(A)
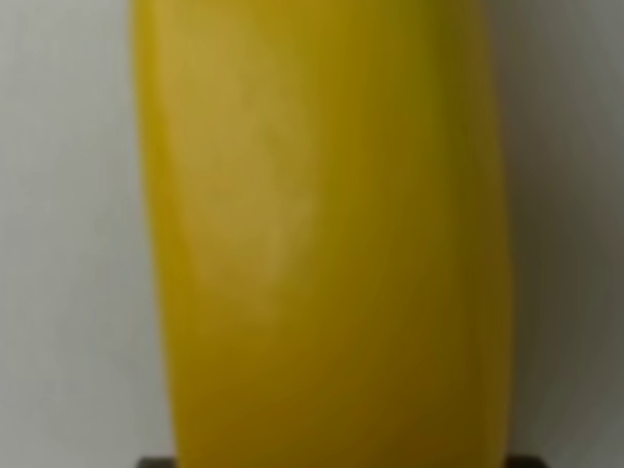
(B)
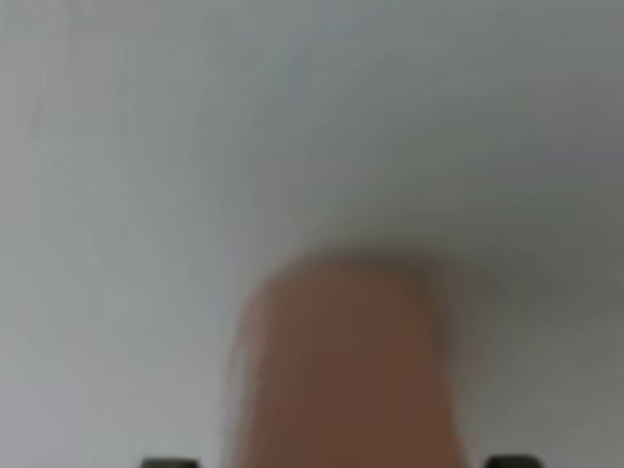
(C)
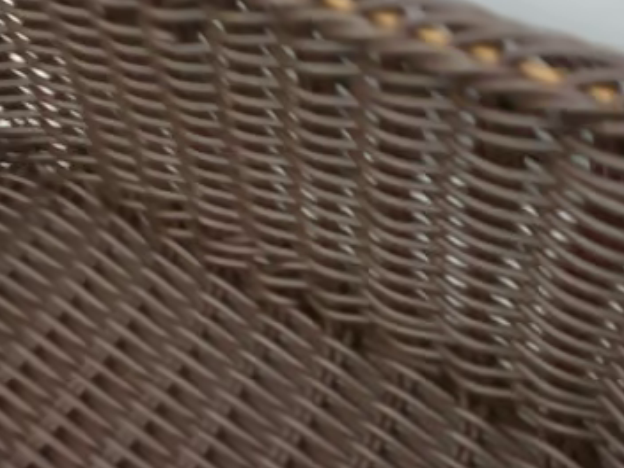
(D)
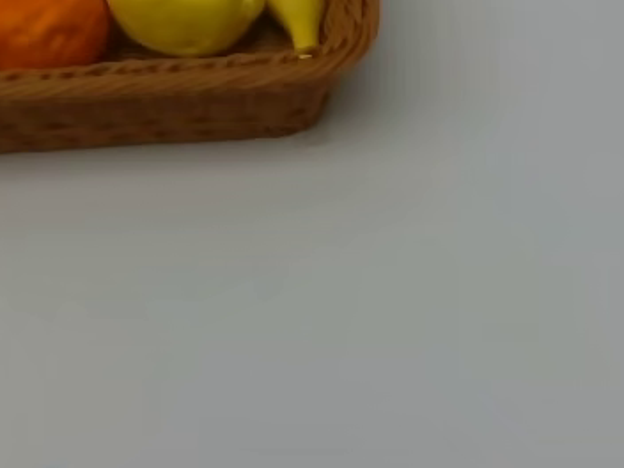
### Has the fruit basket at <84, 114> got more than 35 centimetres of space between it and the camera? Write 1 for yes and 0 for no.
1

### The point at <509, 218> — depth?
Close to 50.4 centimetres.

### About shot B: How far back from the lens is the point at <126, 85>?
I'd estimate 15.4 centimetres.

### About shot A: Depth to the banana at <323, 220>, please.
The camera is 8.7 centimetres from the banana at <323, 220>.

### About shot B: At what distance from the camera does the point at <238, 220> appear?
15.8 centimetres from the camera.

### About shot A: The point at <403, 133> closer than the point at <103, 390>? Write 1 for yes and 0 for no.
1

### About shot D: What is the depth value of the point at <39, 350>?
Maybe 47.4 centimetres.

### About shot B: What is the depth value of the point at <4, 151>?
Roughly 16.1 centimetres.

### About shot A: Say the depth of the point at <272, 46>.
8.6 centimetres.

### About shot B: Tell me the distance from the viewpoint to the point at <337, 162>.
I'd say 15.2 centimetres.

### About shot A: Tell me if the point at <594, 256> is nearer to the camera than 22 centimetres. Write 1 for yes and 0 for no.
1

